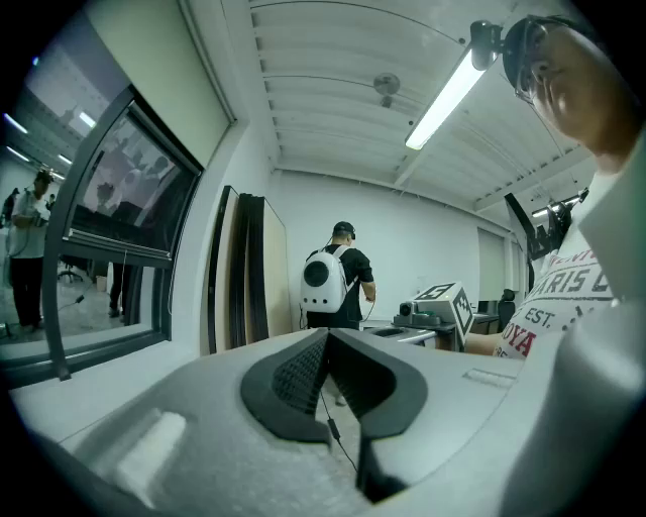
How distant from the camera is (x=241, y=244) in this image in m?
1.18

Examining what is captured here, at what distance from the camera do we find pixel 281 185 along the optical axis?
7.368ft

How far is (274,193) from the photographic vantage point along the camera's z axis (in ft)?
7.12

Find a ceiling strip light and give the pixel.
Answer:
(444, 102)

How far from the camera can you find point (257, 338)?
42.08 inches

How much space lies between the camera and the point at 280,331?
4.796 ft

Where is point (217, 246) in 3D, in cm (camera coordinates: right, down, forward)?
(-83.5, -7.5, 104.3)

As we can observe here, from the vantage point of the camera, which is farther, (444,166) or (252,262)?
(444,166)

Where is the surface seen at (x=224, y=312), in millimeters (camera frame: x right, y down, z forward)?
(-808, 452, 1059)

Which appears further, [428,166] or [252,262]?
[428,166]

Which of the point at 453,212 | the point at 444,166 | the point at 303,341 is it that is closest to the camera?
the point at 303,341

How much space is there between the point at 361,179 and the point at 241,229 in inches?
76.68

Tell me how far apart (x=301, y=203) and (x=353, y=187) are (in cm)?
89.9

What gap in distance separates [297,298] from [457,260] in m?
2.88

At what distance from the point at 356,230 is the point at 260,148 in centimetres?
172.7

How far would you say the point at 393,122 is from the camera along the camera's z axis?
52.69 inches

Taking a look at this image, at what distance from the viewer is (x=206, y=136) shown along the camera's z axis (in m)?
0.91

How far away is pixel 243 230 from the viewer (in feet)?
3.92
